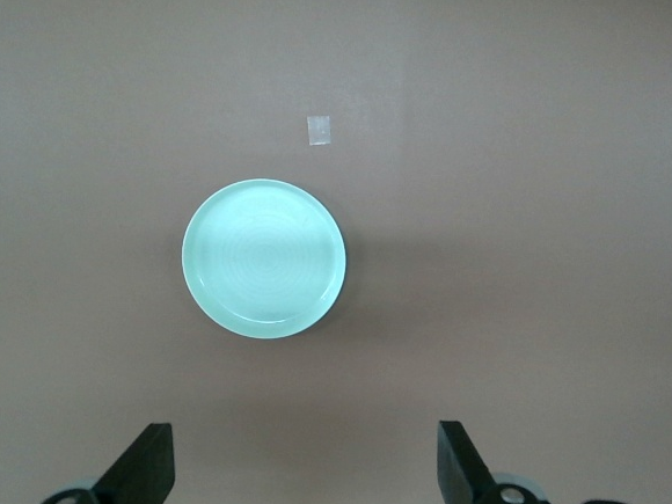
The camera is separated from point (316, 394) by 557 mm.
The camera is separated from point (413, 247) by 523 mm.
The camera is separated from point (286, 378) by 553 mm.
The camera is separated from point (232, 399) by 557 mm.
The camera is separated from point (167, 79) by 485 mm.
